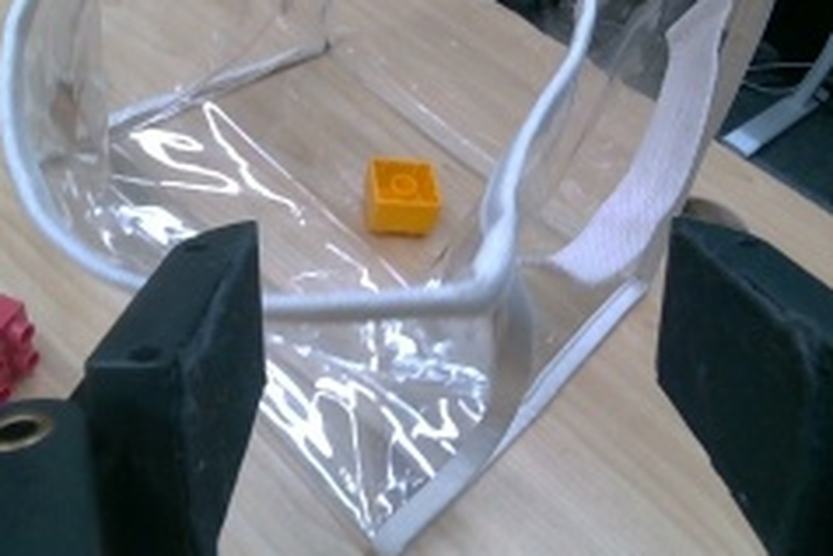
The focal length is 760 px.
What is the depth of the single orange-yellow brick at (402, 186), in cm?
38.5
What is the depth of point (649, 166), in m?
0.240
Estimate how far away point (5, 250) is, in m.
0.316
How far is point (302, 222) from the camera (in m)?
0.364
